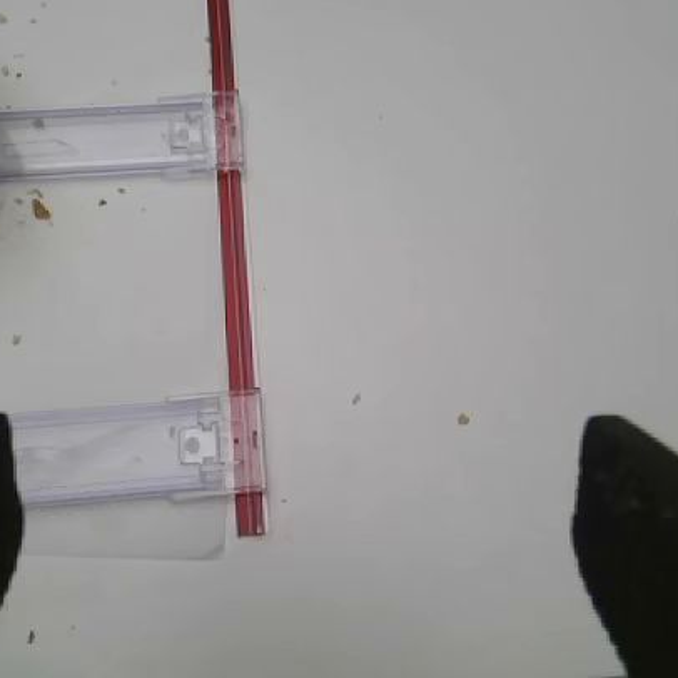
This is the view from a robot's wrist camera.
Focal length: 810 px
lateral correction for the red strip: left by 1.1 inches
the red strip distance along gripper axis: 9.3 inches
